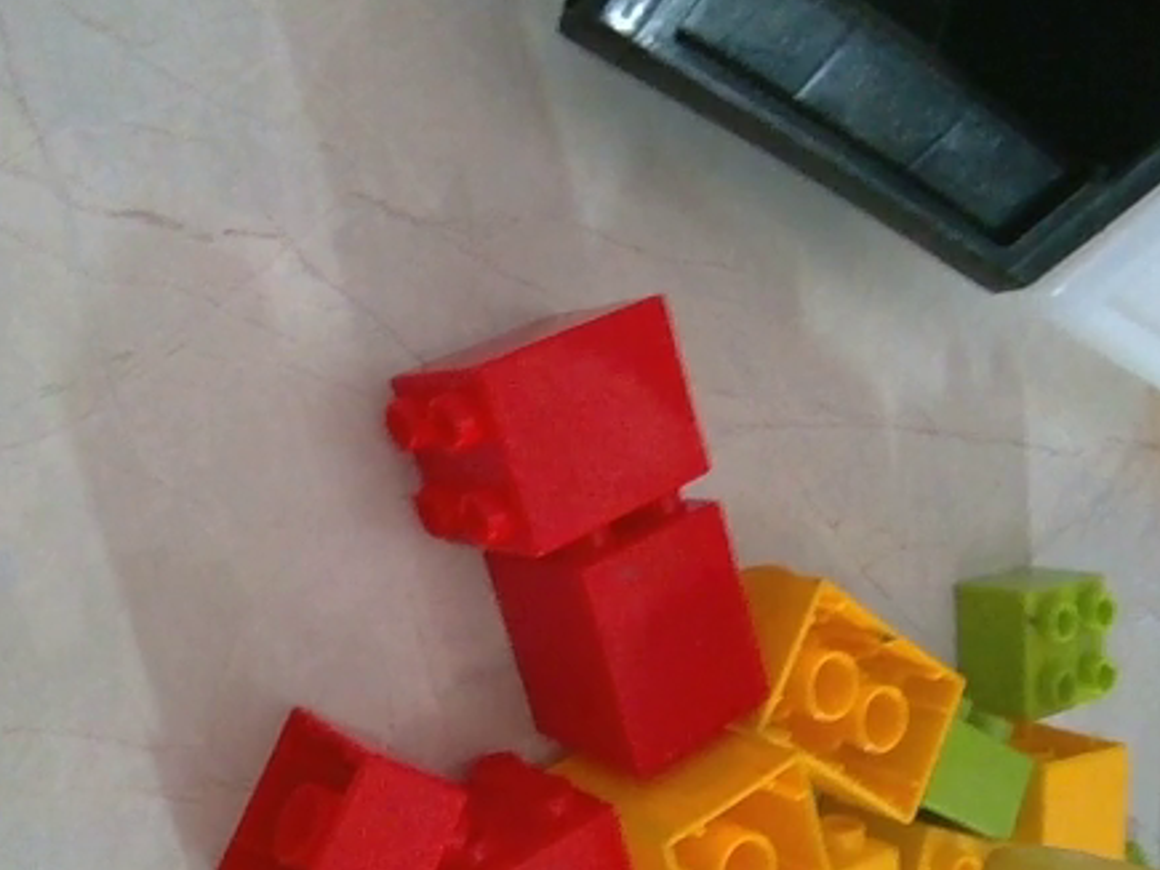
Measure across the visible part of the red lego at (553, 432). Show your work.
True span ≈ 4.8 cm
Edges: (422, 482), (687, 383)
Apparent span = √((687 − 422)² + (482 − 383)²) = 283 px
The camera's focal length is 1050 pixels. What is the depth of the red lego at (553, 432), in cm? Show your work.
Depth = focal length × true span ÷ apparent span = 1050 × 4.8 ÷ 283 = 17.8 cm
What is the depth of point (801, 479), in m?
0.232
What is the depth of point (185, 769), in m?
0.171
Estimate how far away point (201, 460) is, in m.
0.170
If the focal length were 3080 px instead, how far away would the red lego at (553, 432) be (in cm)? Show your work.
Depth = focal length × true span ÷ apparent span = 3080 × 4.8 ÷ 283 = 52.2 cm
